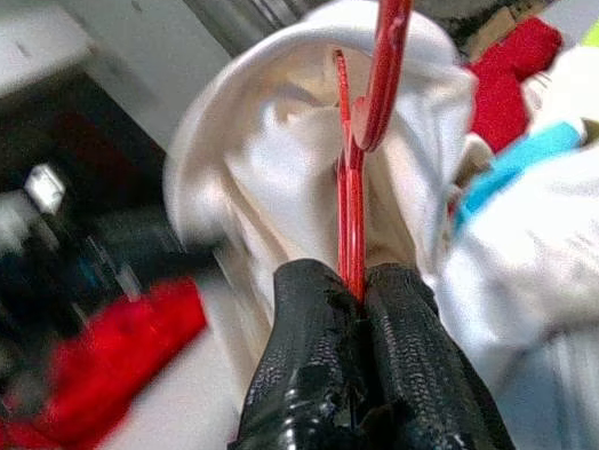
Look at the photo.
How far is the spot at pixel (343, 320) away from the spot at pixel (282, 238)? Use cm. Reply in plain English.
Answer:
About 11.2 centimeters.
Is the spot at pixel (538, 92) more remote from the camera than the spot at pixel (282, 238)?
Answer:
yep
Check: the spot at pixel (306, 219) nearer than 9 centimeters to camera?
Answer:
nope
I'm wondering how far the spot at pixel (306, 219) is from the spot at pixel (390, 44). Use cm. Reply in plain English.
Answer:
Somewhere around 10.8 centimeters.
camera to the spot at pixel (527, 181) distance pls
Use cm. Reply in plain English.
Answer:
Maybe 17.4 centimeters.
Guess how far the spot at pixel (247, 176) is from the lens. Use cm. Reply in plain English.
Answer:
18.5 centimeters from the camera.
